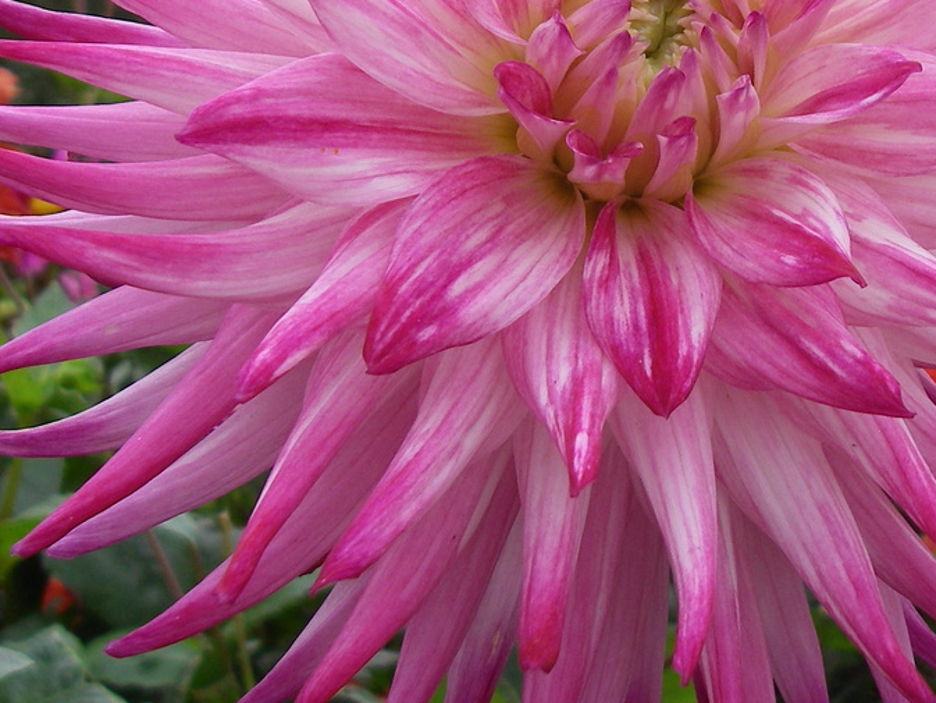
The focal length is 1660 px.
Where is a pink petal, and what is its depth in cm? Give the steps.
Pixel: (650, 299)
Edge pixels: (634, 203), (671, 414)
Span in the image = √((671 - 634)² + (414 - 203)²) = 214 px
True span ≈ 3.0 cm
Distance from the camera = focal length × true span / span in the image = 1660 × 3.0 / 214 = 23.3 cm
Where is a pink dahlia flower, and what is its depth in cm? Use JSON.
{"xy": [604, 185], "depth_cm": 25.0}
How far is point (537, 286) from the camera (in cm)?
23.6
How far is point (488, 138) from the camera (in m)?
0.257
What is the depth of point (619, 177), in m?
0.248
